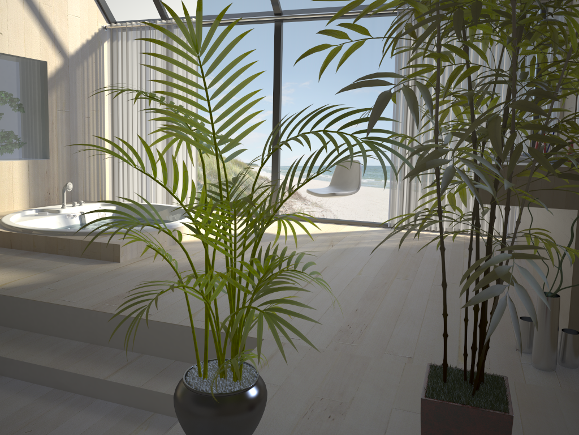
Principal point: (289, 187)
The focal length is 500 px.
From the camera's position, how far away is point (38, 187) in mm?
4959

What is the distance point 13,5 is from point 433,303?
4.43m

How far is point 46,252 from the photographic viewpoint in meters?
3.59

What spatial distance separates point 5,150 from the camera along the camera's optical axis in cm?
463

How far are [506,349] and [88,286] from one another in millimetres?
2180

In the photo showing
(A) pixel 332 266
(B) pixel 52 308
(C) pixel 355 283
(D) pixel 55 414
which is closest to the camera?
(D) pixel 55 414

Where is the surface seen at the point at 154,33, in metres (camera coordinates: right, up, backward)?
(-1.50, 1.70, -5.53)

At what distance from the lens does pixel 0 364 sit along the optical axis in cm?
232

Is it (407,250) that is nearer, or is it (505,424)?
(505,424)

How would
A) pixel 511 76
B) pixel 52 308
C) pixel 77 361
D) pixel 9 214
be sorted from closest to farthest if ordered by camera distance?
pixel 511 76 < pixel 77 361 < pixel 52 308 < pixel 9 214

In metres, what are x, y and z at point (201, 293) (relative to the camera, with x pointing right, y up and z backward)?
(-0.23, -0.27, -1.29)

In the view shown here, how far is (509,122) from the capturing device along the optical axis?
1186 mm

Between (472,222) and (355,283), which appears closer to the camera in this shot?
(472,222)

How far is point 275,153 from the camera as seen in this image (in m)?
5.27

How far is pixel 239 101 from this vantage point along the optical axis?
48.5 inches

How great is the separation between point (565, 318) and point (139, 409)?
6.09ft

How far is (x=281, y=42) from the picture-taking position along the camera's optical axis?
16.9 feet

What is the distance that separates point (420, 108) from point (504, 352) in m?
2.93

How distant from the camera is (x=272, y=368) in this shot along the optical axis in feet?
6.20

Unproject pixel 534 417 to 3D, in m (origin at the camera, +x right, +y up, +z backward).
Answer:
(0.78, -0.73, -1.60)

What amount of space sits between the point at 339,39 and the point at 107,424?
14276 millimetres

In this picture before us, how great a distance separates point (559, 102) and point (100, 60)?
4673mm

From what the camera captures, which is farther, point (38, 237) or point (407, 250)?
point (407, 250)
